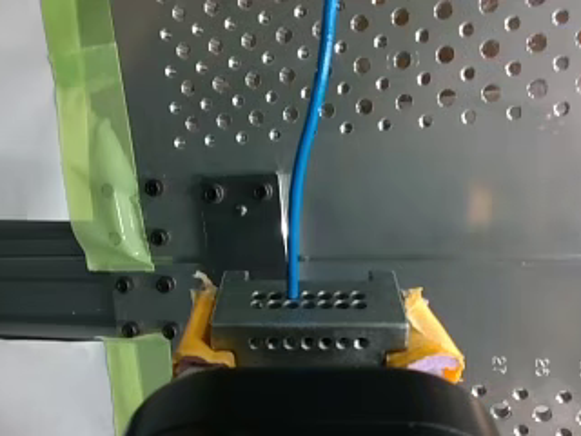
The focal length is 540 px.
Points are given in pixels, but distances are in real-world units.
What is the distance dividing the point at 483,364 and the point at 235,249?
0.480 feet

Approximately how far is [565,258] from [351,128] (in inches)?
4.79

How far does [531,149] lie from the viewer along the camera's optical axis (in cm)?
25.4

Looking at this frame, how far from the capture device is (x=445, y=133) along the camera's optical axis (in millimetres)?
266

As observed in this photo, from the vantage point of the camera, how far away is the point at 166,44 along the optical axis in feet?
1.019

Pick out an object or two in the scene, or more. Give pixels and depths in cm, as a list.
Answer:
- dark screwed base plate (240, 217): 30.7 cm

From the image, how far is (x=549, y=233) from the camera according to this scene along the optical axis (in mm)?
257

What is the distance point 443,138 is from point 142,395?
0.812ft

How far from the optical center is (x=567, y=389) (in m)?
0.264

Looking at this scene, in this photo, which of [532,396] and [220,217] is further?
[220,217]

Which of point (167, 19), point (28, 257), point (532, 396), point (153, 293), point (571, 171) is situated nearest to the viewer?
point (571, 171)

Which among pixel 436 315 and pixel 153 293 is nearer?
pixel 436 315

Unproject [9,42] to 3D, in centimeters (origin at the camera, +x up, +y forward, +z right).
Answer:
(11.0, 35.0, -17.6)

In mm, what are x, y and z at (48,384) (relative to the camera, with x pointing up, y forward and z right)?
(-117, 386, -170)

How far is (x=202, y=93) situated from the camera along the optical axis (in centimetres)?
30.7

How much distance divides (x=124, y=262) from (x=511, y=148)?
233 millimetres

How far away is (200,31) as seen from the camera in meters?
0.302

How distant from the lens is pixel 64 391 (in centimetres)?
38.2
